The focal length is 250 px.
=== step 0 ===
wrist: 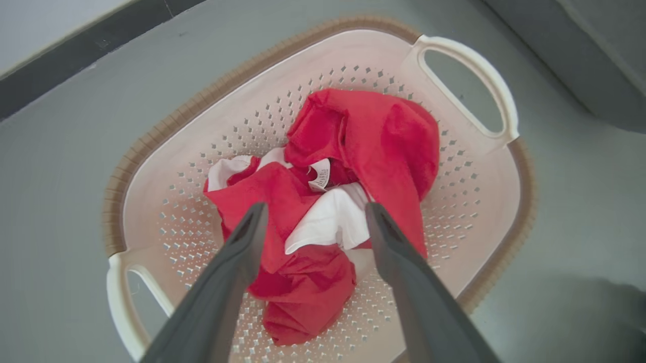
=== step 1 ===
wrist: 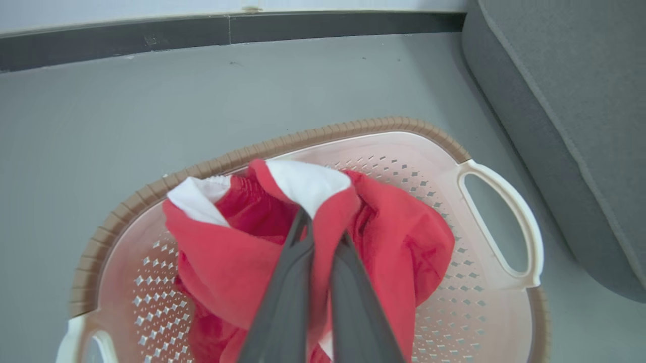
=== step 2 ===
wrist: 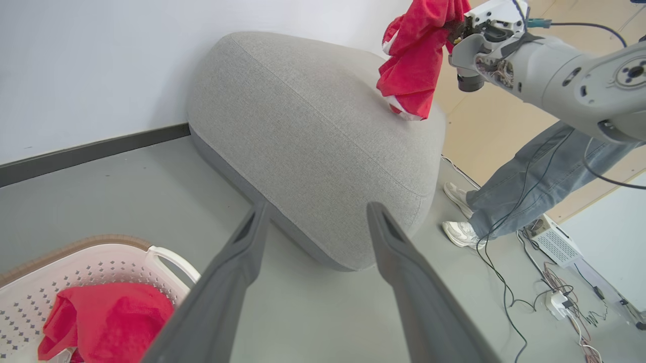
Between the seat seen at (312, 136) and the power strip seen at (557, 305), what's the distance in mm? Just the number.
1479
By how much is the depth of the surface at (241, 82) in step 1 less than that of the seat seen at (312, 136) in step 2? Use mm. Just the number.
99
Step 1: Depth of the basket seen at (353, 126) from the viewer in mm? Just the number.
189
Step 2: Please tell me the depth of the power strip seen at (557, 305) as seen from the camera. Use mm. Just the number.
1105
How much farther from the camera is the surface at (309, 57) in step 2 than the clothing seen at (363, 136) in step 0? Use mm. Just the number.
307
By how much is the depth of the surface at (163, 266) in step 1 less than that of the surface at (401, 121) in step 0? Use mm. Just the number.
61
